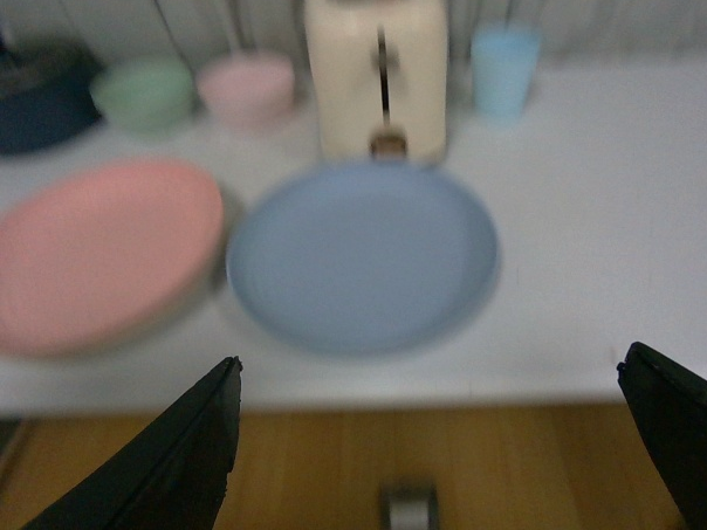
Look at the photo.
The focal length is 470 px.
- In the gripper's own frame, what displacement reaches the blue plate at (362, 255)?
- Left: 2.1 cm, then down: 15.4 cm, then forward: 31.0 cm.
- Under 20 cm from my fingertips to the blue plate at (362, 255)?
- No.
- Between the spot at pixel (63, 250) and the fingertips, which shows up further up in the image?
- The spot at pixel (63, 250).
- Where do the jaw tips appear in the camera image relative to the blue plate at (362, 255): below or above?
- Below.
